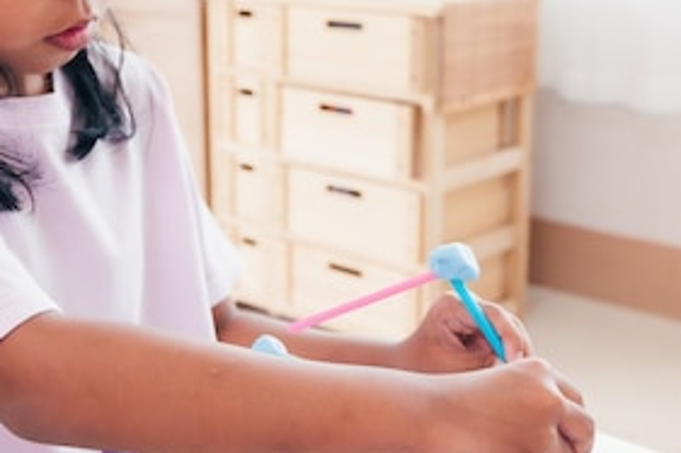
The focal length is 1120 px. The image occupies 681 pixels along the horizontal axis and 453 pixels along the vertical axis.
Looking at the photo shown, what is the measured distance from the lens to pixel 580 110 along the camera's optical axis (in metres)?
2.28

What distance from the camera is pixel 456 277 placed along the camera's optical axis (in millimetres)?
544

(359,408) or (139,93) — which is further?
(139,93)

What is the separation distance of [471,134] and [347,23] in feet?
1.00

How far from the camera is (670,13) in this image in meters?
2.02

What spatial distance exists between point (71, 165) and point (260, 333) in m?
0.20

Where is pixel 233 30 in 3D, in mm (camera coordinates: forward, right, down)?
(2192, -211, -389)

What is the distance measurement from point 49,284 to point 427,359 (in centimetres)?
24

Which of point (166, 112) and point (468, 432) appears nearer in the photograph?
point (468, 432)

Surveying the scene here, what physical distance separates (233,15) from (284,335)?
1493 mm

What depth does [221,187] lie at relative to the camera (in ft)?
7.61

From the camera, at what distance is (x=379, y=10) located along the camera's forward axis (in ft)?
6.35

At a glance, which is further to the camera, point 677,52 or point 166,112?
point 677,52

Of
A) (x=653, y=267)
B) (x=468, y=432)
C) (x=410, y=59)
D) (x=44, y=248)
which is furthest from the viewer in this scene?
(x=653, y=267)

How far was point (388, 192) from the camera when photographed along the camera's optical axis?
6.66ft

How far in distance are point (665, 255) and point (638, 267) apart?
63 mm

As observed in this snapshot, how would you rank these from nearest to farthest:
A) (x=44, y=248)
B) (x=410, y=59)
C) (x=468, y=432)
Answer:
(x=468, y=432) < (x=44, y=248) < (x=410, y=59)

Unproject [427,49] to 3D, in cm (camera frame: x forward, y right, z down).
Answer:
(191, 15, -30)

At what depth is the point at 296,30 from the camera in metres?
2.07

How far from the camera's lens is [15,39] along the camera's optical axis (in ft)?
2.04

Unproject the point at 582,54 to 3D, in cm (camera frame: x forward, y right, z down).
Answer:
(214, 45, -33)

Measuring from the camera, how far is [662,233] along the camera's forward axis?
2.23 m

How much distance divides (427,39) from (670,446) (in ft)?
2.43
